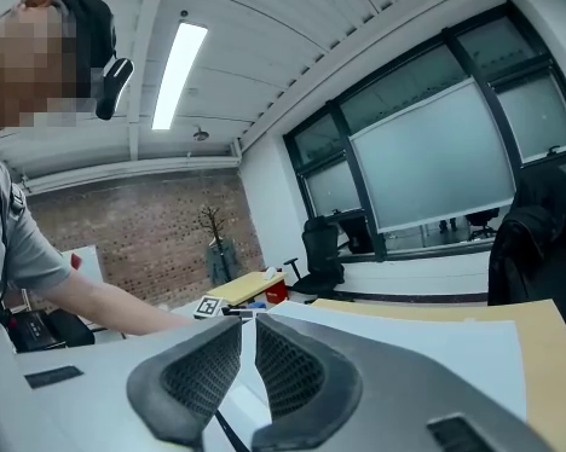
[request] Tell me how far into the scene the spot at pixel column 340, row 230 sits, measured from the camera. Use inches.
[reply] 109.3 inches
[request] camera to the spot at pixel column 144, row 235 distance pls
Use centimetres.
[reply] 225.4 centimetres
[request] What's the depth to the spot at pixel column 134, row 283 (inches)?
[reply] 80.6 inches
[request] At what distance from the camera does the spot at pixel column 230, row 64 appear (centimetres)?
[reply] 150.6 centimetres
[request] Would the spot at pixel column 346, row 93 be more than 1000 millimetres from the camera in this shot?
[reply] Yes
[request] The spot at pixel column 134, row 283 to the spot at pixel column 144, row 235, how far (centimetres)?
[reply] 74.5 centimetres
